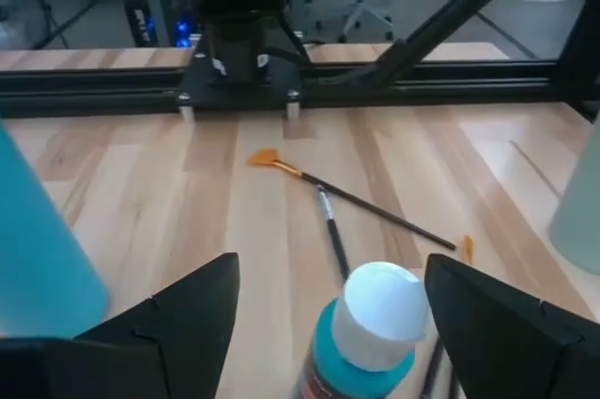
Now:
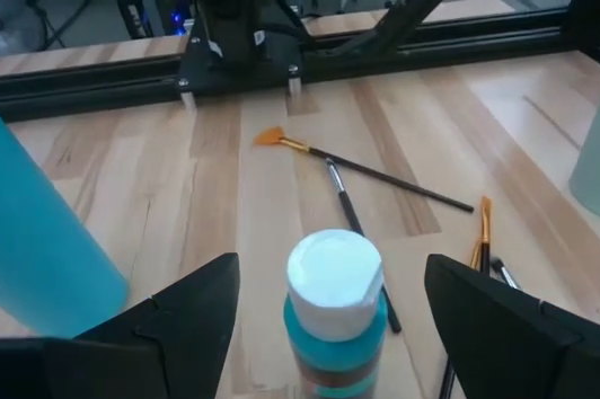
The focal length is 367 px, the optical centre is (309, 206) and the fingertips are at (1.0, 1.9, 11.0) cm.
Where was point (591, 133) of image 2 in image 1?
[571, 183]
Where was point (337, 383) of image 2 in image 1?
out of view
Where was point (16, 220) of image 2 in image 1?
[9, 223]
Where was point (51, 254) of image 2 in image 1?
[39, 259]
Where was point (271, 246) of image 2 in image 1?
[257, 265]
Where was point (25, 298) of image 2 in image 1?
[8, 303]
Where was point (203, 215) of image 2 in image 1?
[192, 230]
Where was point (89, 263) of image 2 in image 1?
[75, 270]
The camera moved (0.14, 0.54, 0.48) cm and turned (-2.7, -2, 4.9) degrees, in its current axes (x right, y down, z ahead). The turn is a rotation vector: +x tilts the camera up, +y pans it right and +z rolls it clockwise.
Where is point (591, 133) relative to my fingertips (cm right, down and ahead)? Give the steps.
In image 1: (571, 183)
Lens distortion: small
Without the rotation = (571, 183) rotated by (2.7, 2, -4.9) degrees = (589, 141)
Disparity in y = 141 − 133 = 8 px, too small to triangulate
Depth ≈ 21.9 cm
Right of the camera ≈ 17.1 cm
Down from the camera ≈ -4.4 cm
Offset = (right, down, depth) − fingertips = (17.1, -4.4, 21.9) − (1.0, 1.9, 11.0) = (16.1, -6.3, 10.9) cm
Would the fingertips close on that exact spot? no
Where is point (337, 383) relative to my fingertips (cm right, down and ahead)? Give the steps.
In image 1: out of view, so can't triangulate
Depth ≈ 12.0 cm
Right of the camera = (x − centre x) × depth / focal length = (337 − 309) × 12.0 / 367 = 0.9 cm
Down from the camera = (y − centre y) × depth / focal length = (383 − 206) × 12.0 / 367 = 5.8 cm
Offset = (right, down, depth) − fingertips = (0.9, 5.8, 12.0) − (1.0, 1.9, 11.0) = (-0.1, 3.9, 1.0) cm
Would the fingertips close on that exact spot? no
